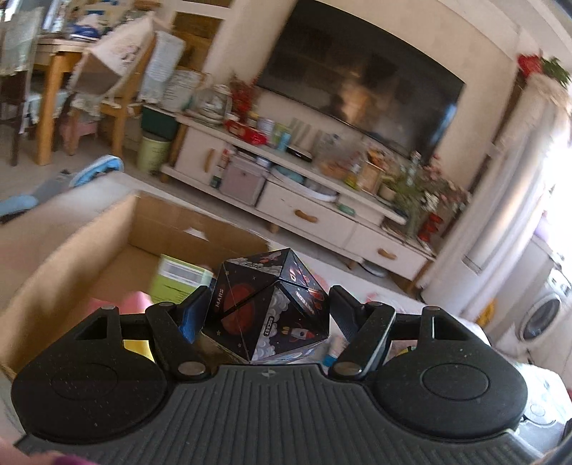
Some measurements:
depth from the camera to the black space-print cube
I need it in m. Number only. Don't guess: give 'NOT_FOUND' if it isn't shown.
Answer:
0.12
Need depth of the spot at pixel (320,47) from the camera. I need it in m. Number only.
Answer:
1.20
